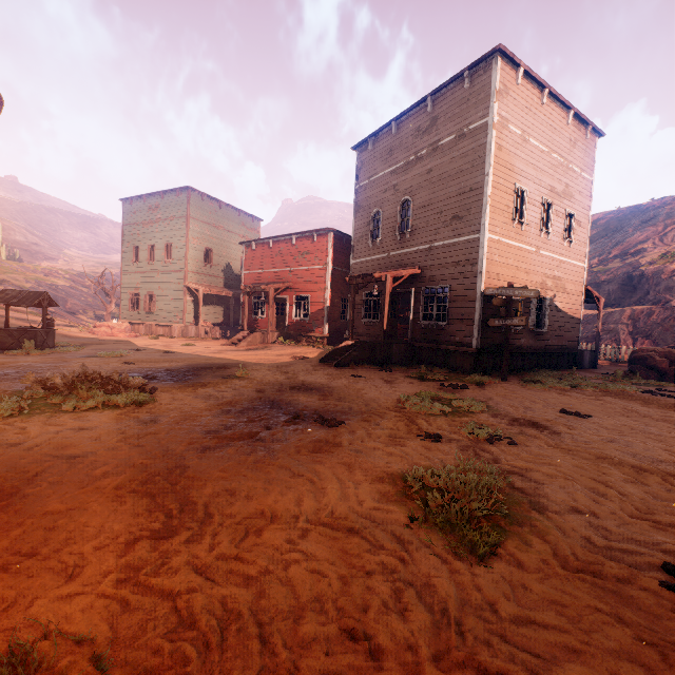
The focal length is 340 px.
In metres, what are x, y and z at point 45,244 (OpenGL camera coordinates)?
(-59.84, 19.15, -69.25)

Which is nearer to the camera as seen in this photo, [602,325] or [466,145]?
[466,145]

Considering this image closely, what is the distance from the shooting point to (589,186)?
15.7 meters

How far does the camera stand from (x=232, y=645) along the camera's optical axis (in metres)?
1.81

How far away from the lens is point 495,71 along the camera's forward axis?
37.8 ft

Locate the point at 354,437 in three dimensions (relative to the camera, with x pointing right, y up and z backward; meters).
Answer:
(0.27, -1.54, -5.22)

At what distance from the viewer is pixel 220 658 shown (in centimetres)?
174

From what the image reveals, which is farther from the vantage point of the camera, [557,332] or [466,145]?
[557,332]

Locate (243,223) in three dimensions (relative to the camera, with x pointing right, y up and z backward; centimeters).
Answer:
(-840, 1018, -3003)

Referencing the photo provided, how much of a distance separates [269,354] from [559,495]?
13.3m

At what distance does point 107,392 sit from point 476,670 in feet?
24.4

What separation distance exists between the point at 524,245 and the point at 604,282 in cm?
2569

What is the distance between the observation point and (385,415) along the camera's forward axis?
6594mm

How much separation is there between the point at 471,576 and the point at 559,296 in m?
15.7

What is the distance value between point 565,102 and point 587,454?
49.9 feet

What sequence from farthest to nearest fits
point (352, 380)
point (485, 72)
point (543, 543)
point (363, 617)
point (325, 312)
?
1. point (325, 312)
2. point (485, 72)
3. point (352, 380)
4. point (543, 543)
5. point (363, 617)

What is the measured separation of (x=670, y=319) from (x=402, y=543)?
27885mm

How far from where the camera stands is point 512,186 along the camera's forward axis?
1241cm

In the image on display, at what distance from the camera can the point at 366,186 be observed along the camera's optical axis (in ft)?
57.2

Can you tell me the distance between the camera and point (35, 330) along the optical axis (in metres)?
13.3

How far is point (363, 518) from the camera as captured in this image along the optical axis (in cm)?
307

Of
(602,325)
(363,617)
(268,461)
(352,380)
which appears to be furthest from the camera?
(602,325)

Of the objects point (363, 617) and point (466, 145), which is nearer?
point (363, 617)
